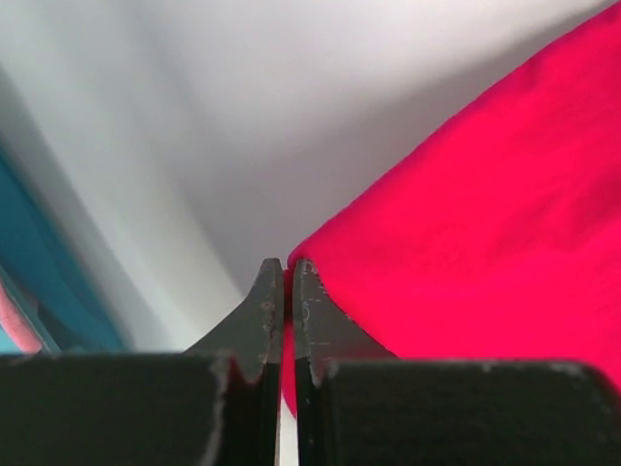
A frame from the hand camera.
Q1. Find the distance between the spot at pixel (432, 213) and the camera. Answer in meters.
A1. Maybe 0.217 m.

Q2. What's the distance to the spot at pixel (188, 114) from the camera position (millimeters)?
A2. I'd estimate 228 mm.

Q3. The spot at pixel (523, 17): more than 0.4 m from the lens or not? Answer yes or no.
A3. No

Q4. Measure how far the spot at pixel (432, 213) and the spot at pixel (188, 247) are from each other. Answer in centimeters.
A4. Straight line: 12.9 cm.

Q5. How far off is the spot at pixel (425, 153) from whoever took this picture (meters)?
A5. Its depth is about 0.205 m.

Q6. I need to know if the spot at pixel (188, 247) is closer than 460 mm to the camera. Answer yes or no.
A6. Yes

